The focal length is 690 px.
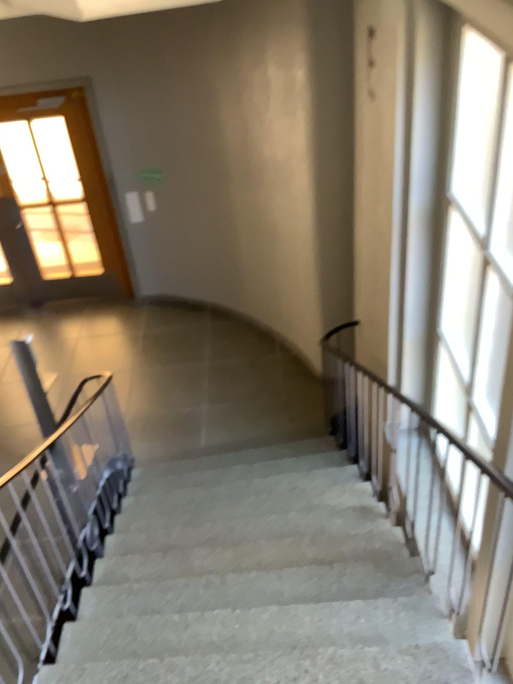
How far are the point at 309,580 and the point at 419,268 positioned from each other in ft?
5.93

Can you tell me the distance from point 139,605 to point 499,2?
107 inches

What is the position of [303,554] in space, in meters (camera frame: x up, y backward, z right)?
(-1.08, -3.50, 0.24)

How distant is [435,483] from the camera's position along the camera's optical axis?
9.92 feet

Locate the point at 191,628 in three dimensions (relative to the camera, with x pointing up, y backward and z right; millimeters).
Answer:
(-1186, -2843, -270)

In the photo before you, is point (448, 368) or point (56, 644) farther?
point (448, 368)

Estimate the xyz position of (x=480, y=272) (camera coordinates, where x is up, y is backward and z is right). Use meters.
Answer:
(0.39, -3.88, 1.25)

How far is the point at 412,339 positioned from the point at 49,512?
2.31 m

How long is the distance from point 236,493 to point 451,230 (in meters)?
2.09

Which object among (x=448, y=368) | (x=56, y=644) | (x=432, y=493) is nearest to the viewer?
(x=56, y=644)

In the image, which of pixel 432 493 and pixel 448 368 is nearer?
pixel 432 493

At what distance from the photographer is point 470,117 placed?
345 centimetres

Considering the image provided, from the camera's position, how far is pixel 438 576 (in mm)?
2929

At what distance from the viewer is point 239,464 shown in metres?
4.98

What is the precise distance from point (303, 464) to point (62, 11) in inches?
126

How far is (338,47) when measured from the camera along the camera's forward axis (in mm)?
4389

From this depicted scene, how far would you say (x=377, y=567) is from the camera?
3280 mm

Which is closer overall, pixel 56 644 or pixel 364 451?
pixel 56 644

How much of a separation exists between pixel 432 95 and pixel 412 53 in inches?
8.7

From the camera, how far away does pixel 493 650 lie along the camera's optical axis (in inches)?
115

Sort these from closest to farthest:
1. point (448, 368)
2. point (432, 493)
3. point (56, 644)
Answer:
point (56, 644), point (432, 493), point (448, 368)

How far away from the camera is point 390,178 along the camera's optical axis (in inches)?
148

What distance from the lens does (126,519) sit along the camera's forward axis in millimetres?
4192
